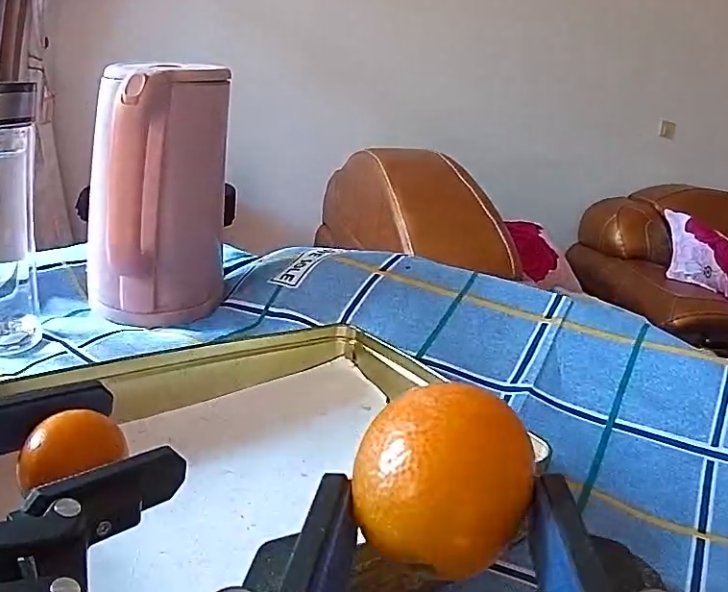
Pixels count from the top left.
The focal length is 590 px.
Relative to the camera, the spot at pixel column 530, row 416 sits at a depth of 0.38 m.
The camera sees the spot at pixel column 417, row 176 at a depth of 1.49 m.
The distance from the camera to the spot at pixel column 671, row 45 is 2.46 m.
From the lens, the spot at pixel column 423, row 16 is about 2.37 m away.
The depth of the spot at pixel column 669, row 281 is 2.12 m.
